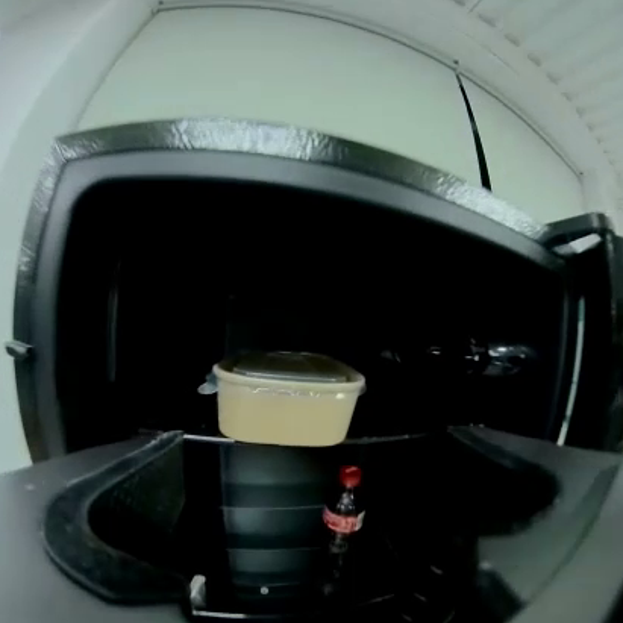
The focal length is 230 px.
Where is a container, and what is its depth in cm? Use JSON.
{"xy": [290, 399], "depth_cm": 13.6}
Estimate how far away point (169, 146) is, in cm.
7.2
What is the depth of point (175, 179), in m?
0.076
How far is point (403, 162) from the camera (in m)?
0.091
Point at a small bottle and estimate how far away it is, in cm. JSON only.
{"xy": [343, 504], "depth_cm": 26.3}
